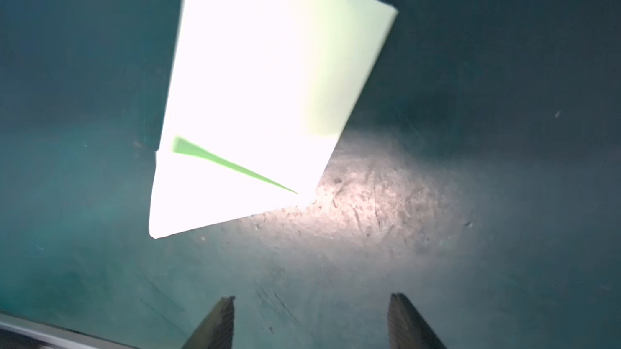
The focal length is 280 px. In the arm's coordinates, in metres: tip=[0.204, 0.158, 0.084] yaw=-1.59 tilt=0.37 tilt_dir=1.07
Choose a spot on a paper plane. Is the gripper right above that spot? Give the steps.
Paper plane: at (260, 94)
Where the gripper would land: (341, 209)
Offset right in the picture ~ -0.047 m
Offset up in the picture ~ 0.060 m
Picture right, in the arm's axes = (cos(yaw), sin(yaw)) = (cos(-1.59), sin(-1.59)) = (-0.019, -1.000)
Picture up, in the arm's axes = (-sin(yaw), cos(yaw)) = (1.000, -0.019)
Move = offset right * picture right + offset up * picture up = -0.047 * (-0.019, -1.000) + 0.060 * (1.000, -0.019) = (0.061, 0.046) m
Goal = tip + move = (0.204, 0.158) + (0.061, 0.046) = (0.265, 0.204) m
Distance to move = sqrt(0.061**2 + 0.046**2) = 0.076 m
Lined up (within 0.02 m)? 0.076 >= 0.02, so no
